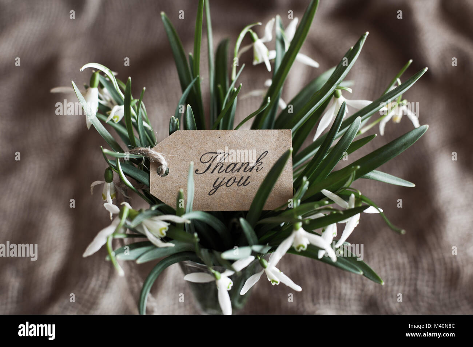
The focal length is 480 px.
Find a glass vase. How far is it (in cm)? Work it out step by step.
Location: (210, 287)
Endpoints: (190, 287), (250, 290)
Size in the image = √((250 - 190)² + (290 - 287)²) = 60 px
True size ≈ 3.7 cm
Distance = focal length · true size / size in the image = 480 · 3.7 / 60 = 29.6 cm
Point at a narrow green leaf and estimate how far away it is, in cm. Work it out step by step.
Location: (322, 149)
Endpoints: (297, 186), (345, 103)
Size in the image = √((345 - 297)² + (186 - 103)²) = 96 px
True size ≈ 5.0 cm
Distance = focal length · true size / size in the image = 480 · 5.0 / 96 = 25.0 cm
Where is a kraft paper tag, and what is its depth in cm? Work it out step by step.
Location: (223, 167)
Endpoints: (151, 171), (291, 164)
Size in the image = √((291 - 151)² + (171 - 164)²) = 140 px
True size ≈ 7.2 cm
Distance = focal length · true size / size in the image = 480 · 7.2 / 140 = 24.7 cm
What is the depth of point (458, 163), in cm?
40.8
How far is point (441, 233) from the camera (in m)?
0.384
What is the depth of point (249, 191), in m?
0.248
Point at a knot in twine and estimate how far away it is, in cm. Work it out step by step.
Location: (151, 158)
Endpoints: (135, 147), (167, 167)
Size in the image = √((167 - 135)² + (167 - 147)²) = 38 px
True size ≈ 1.9 cm
Distance = focal length · true size / size in the image = 480 · 1.9 / 38 = 24.0 cm
